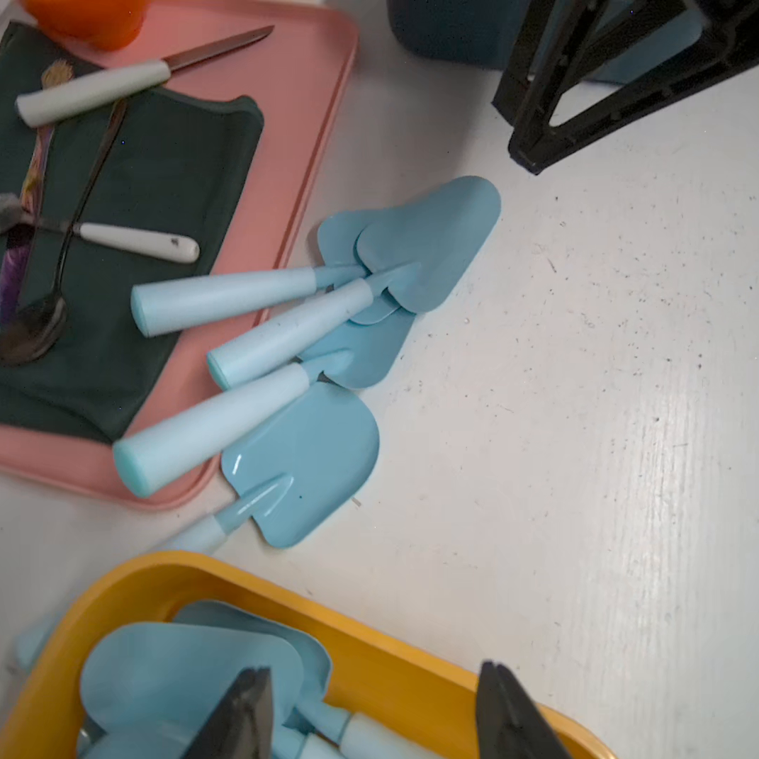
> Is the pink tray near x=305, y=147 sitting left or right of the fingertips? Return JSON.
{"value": "left"}
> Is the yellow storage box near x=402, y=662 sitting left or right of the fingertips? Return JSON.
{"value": "right"}
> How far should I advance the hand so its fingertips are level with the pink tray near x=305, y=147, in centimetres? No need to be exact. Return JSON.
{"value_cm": 33}
